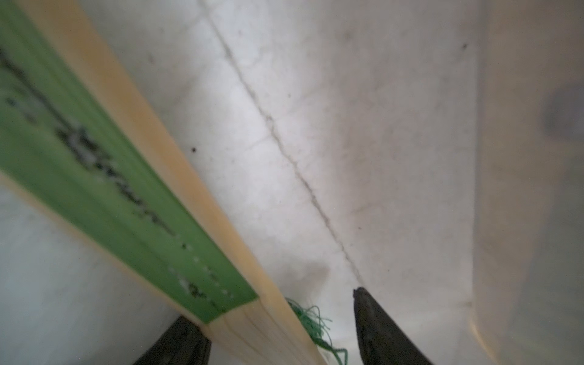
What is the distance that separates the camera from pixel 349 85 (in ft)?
0.210

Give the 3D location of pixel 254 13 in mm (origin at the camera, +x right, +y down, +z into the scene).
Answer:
(-8, -40, 52)

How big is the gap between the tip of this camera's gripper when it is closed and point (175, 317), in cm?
4.9

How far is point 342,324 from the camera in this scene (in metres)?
0.133

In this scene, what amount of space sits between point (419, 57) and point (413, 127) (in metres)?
0.022

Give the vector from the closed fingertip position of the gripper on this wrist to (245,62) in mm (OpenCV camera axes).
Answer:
(-12, -82, -38)

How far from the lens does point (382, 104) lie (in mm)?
69

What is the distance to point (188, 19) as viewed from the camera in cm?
5.2

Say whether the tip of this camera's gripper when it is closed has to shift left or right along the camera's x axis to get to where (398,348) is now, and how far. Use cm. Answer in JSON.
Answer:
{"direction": "right", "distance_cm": 3.4}

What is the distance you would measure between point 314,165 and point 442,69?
0.165 feet

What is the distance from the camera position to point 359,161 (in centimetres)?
8.1

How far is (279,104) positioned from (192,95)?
0.026m

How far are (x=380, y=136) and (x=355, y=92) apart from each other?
2.0 centimetres

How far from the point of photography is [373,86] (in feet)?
0.215

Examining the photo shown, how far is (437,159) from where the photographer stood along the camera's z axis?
3.39 inches

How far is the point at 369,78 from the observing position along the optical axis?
6.4 centimetres

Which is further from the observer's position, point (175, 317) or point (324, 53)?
point (175, 317)

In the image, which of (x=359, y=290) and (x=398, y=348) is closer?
(x=398, y=348)

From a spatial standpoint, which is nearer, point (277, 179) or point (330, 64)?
point (330, 64)

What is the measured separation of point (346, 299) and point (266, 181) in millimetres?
92

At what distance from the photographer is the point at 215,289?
71 mm

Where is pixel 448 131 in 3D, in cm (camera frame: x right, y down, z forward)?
(6.3, -1.8, 7.9)

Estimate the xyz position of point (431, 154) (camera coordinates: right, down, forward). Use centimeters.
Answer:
(6.0, -1.1, 8.4)

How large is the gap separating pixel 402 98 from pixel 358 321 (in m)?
0.085
